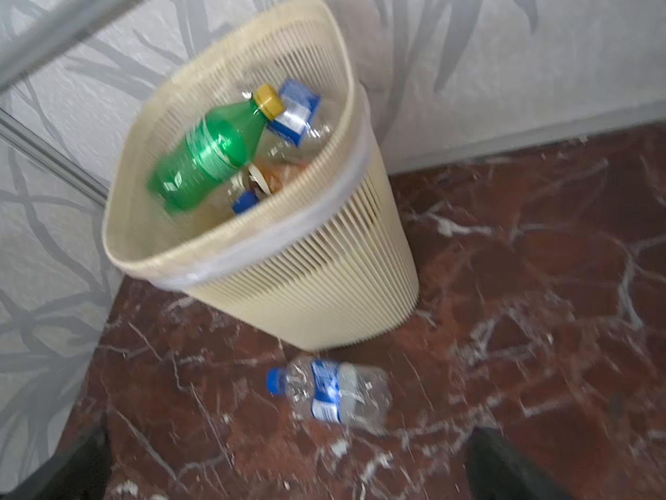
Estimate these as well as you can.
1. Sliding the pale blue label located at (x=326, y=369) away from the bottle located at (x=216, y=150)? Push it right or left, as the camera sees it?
Right.
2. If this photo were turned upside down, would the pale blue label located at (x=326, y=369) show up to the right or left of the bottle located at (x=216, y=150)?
Left.
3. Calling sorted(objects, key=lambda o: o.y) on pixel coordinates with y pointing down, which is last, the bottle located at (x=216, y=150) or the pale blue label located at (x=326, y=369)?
The pale blue label.
